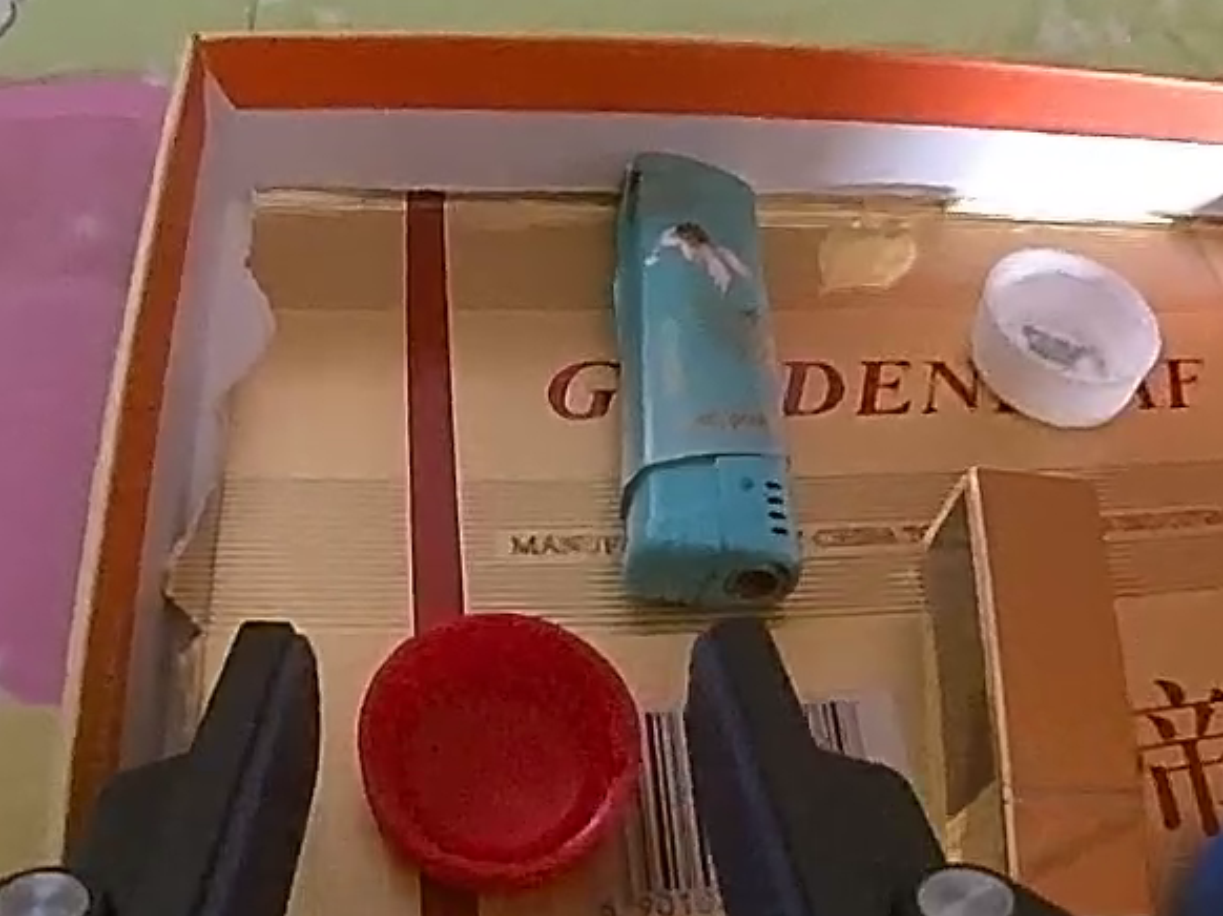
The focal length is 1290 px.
**If the aim is to nudge the red bottle cap at (496,727) so it ends up further from the white cap at (1068,339), should the gripper contact the red bottle cap at (496,727) on its left or right side from the camera's perspective?**
Right.

**Once the picture is given a quarter turn to the right, is the white cap at (1068,339) positioned lower or higher than the red bottle cap at (496,727)?**
Lower.

